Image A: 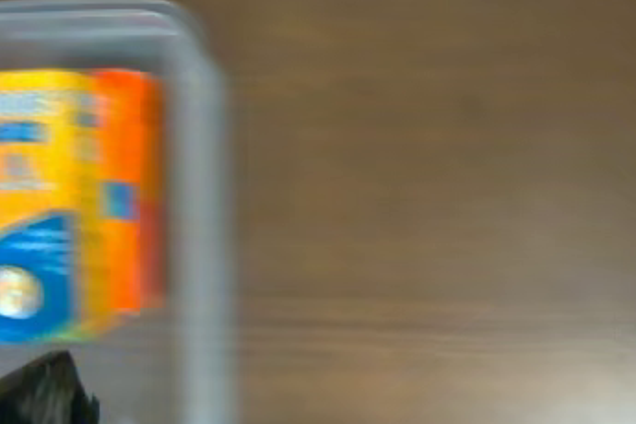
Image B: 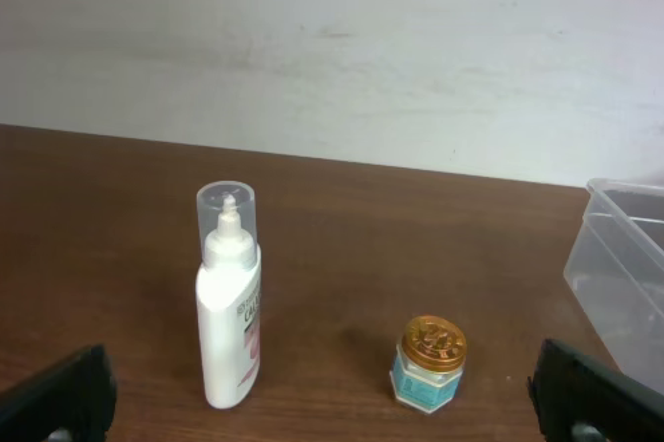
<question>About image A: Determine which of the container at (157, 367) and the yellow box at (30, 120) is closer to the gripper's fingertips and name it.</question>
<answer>The yellow box</answer>
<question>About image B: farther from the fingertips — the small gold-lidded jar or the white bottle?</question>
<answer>The small gold-lidded jar</answer>
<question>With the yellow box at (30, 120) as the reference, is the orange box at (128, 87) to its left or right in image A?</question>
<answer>Right</answer>
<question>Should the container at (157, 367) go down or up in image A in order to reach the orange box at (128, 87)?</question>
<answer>Up</answer>
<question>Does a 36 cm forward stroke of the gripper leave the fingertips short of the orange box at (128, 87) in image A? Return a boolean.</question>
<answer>False</answer>
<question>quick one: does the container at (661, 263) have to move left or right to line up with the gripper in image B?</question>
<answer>Left</answer>
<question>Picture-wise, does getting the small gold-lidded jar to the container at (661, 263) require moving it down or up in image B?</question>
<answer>Up</answer>
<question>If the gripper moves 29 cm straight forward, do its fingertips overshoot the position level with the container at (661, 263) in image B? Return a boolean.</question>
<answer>True</answer>
